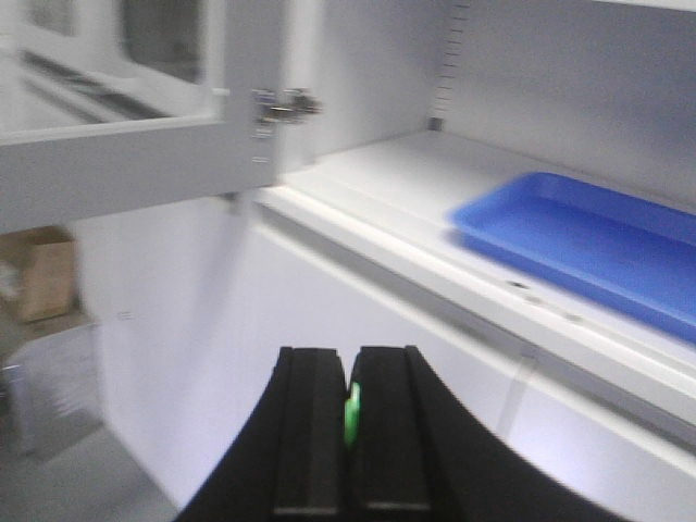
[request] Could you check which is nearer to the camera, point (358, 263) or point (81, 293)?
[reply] point (358, 263)
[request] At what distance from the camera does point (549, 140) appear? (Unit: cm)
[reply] 88 cm
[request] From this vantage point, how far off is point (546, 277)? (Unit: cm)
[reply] 53 cm
